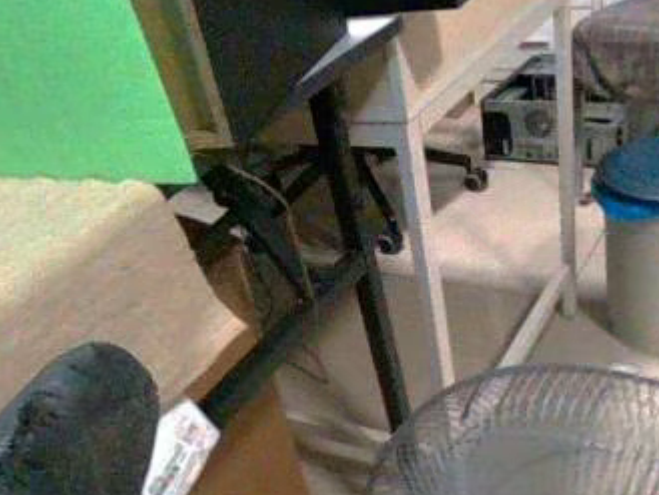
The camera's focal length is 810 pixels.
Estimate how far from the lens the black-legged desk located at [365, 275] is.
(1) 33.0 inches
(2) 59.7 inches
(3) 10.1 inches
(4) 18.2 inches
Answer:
1
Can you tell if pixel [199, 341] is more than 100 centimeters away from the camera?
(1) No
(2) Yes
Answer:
1
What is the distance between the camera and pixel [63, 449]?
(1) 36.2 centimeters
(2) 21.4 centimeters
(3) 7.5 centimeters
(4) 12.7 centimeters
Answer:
3
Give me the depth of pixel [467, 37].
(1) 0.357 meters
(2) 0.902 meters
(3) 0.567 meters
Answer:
2
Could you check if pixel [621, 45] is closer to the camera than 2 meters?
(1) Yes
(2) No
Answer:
1
